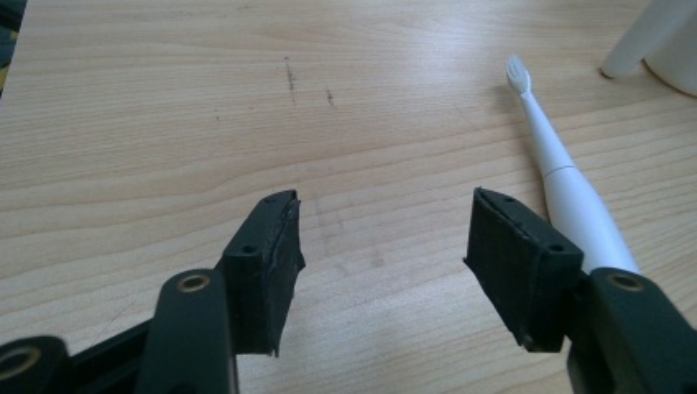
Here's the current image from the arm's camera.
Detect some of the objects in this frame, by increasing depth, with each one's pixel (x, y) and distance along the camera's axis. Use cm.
white electric toothbrush: [574, 207], 16.2 cm
white plastic object: [574, 206], 16.2 cm
white plastic object: [551, 153], 18.4 cm
white plastic object: [664, 35], 21.2 cm

